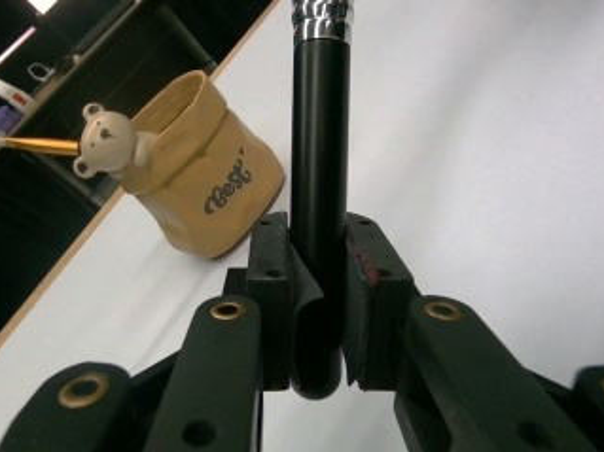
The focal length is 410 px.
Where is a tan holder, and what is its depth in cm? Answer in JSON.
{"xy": [207, 174], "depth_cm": 21.4}
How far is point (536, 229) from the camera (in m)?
0.139
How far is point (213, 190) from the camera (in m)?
0.217
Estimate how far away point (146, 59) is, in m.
1.677
